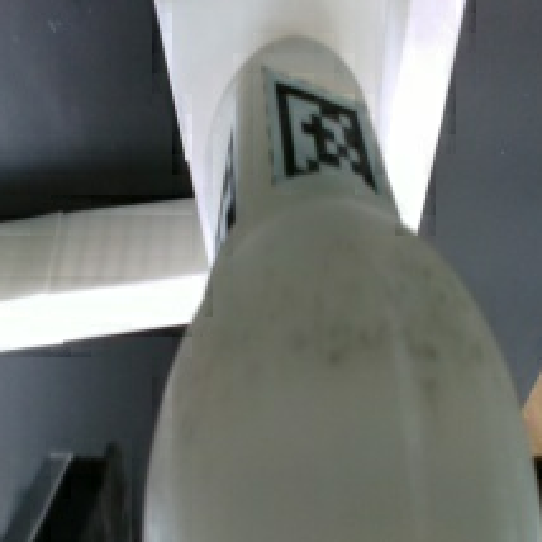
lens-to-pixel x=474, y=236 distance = 23.3 centimetres
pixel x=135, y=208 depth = 20.0 centimetres
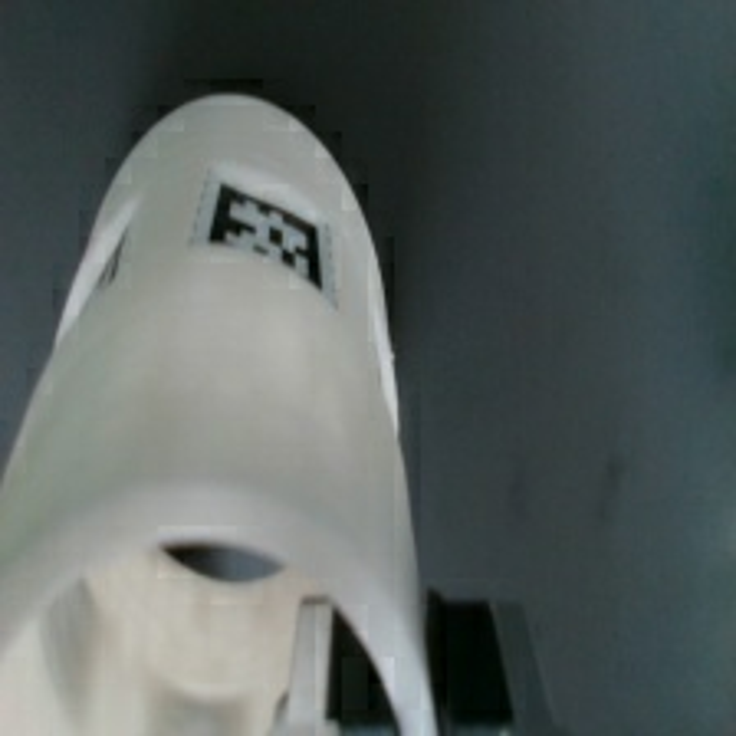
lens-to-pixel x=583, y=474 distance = 17.1 centimetres
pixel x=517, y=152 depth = 15.1 centimetres
